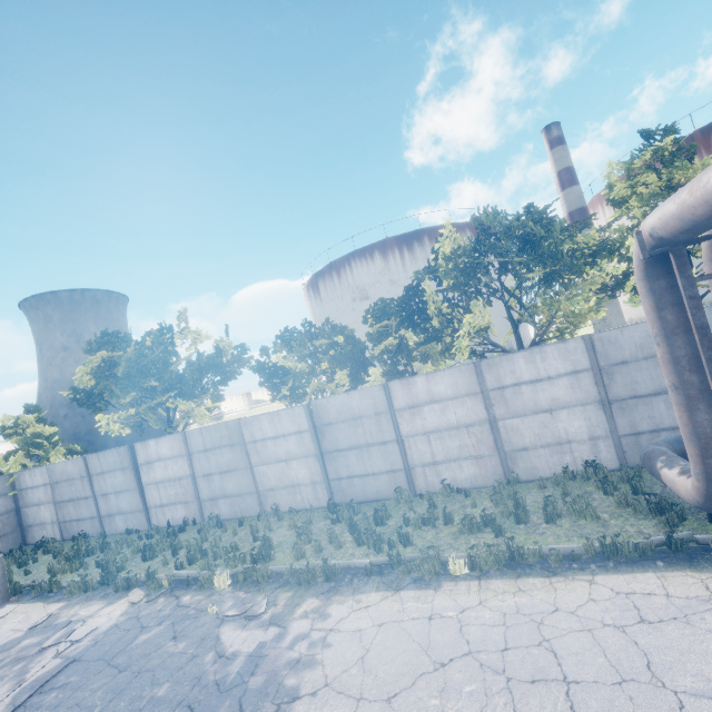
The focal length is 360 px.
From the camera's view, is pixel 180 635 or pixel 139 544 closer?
pixel 180 635

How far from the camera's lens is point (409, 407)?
37.2ft

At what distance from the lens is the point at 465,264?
1342 cm

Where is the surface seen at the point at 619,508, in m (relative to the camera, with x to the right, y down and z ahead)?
(5.69, 3.31, 7.70)

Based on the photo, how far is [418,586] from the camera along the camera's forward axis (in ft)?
22.3

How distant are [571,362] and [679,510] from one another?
4.00 metres

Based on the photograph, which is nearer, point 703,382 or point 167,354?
point 703,382

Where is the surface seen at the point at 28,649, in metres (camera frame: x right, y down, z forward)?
(-7.48, 6.70, 8.13)

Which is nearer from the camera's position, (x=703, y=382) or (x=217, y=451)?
(x=703, y=382)

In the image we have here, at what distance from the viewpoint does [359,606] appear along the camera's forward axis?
6.65 metres

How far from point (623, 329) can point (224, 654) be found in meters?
11.4

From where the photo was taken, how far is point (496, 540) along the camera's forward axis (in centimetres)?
772

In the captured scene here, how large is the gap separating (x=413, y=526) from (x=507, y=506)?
2.41 m

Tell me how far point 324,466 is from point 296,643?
6.27 meters

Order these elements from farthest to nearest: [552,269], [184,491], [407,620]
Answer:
[184,491], [552,269], [407,620]

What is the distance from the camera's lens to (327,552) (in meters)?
9.12

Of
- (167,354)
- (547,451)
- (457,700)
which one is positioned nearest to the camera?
(457,700)

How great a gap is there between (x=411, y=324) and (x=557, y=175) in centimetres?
6637

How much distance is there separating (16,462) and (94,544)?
9.16 meters

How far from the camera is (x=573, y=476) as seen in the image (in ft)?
31.7

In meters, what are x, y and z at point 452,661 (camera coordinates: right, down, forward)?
(1.35, 4.27, 4.98)

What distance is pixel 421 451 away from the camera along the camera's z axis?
1126 cm

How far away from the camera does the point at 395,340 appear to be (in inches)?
533
